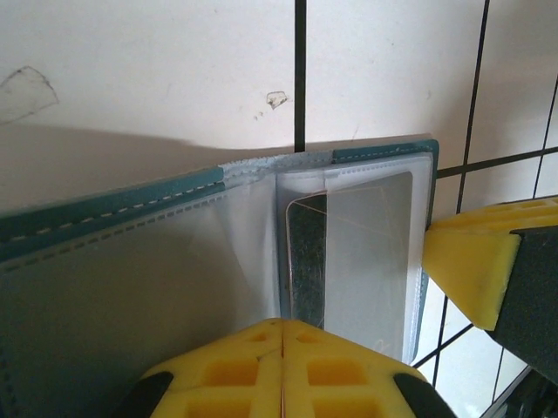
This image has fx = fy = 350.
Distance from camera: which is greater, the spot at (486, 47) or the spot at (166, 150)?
the spot at (486, 47)

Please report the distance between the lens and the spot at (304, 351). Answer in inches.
about 2.8 in

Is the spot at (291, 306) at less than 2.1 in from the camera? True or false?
false

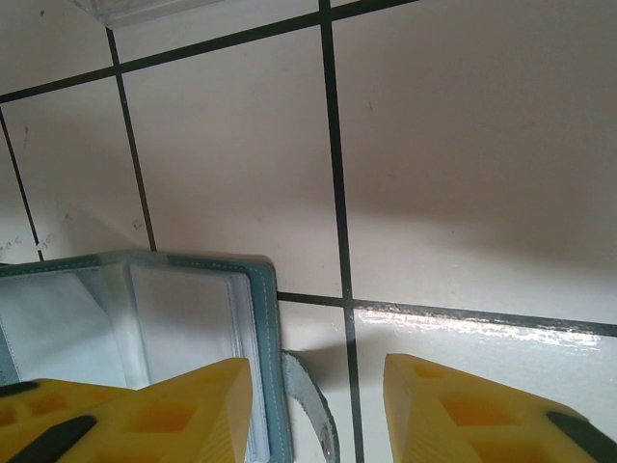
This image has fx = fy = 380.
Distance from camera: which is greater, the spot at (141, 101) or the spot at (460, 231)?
the spot at (141, 101)

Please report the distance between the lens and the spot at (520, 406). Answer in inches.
about 2.5 in

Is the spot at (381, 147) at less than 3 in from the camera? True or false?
false

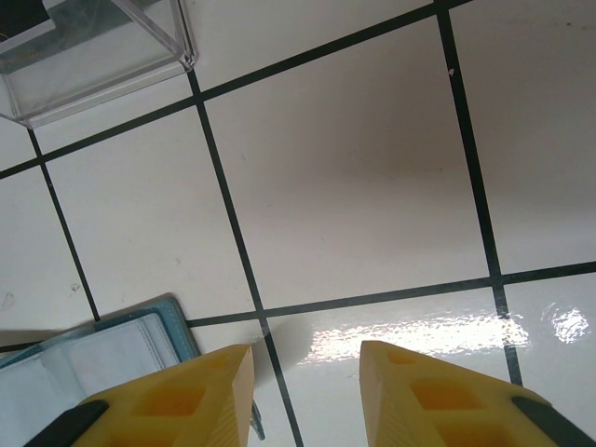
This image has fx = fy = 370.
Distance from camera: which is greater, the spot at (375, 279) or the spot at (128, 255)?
the spot at (128, 255)

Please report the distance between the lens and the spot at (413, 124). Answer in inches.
about 5.3 in

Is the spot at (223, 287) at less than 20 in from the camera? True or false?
true

